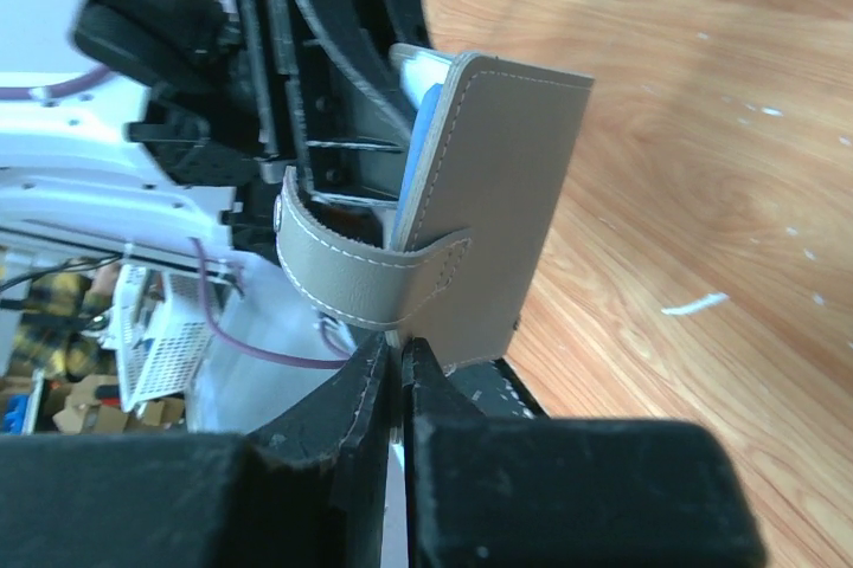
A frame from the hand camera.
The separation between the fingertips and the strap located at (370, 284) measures 31 mm.
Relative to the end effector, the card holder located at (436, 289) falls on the right.
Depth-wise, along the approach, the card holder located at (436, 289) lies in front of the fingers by 7 mm.
